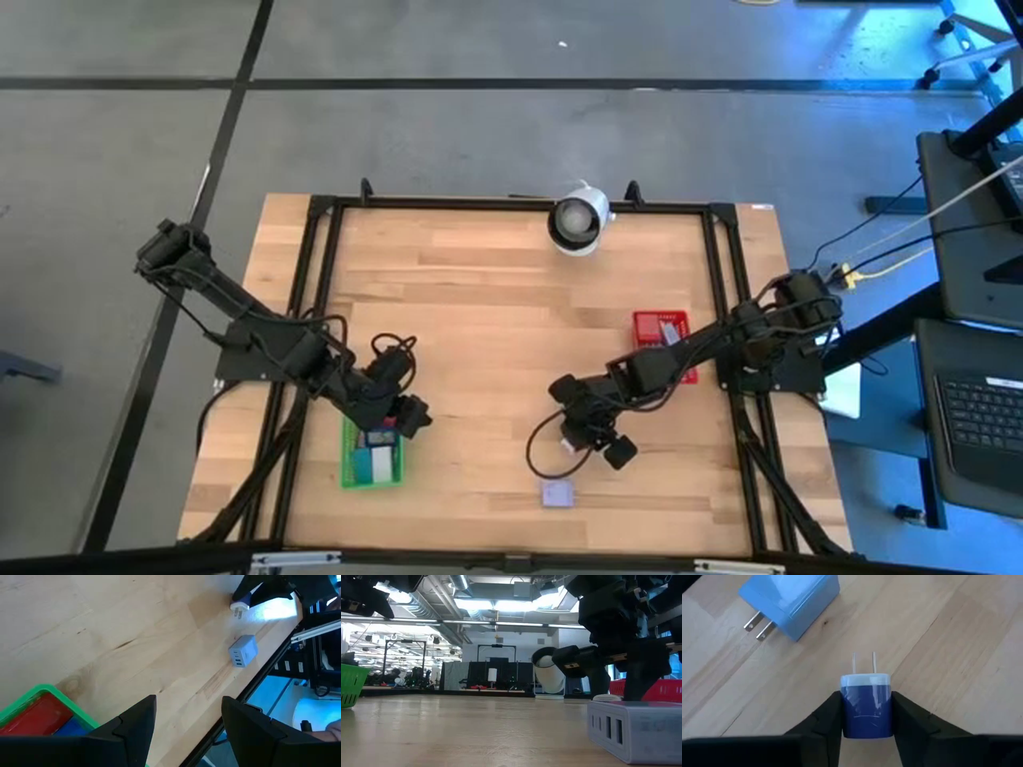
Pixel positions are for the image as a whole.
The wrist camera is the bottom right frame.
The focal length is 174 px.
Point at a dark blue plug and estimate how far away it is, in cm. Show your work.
Position in the image: (865, 705)
Endpoints: (843, 697), (890, 695)
Apparent size = √((890 − 843)² + (697 − 695)²) = 47 px
True size ≈ 2.6 cm
Depth = focal length × true size / apparent size = 174 × 2.6 / 47 = 9.6 cm
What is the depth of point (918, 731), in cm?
6.6
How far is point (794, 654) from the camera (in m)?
0.130
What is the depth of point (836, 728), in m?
0.076
